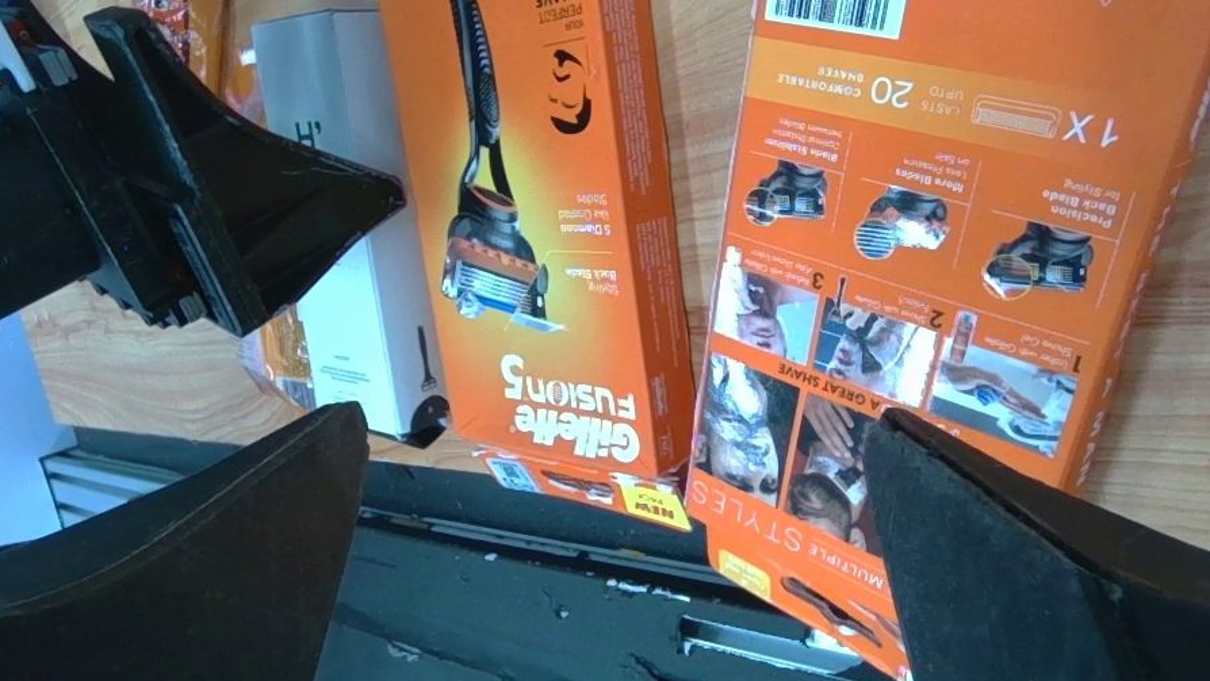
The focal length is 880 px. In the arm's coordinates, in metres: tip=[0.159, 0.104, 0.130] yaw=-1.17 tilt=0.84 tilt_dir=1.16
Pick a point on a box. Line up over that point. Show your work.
Box: at (983, 75)
Where the gripper would land: (848, 283)
Offset right in the picture ≈ 0.029 m
Offset up in the picture ≈ 0.052 m
Picture right, in the arm's axes = (cos(yaw), sin(yaw)) = (cos(-1.17), sin(-1.17)) = (0.390, -0.921)
Picture up, in the arm's axes = (-sin(yaw), cos(yaw)) = (0.921, 0.390)
Move = offset right × picture right + offset up × picture up = 0.029 × (0.390, -0.921) + 0.052 × (0.921, 0.390) = (0.059, -0.006) m
Goal = tip + move = (0.159, 0.104) + (0.059, -0.006) = (0.218, 0.098) m
Distance to move = √(0.059² + (-0.006)²) = 0.059 m
Lined up already (within 0.02 m)? 0.059 ≥ 0.02, so no
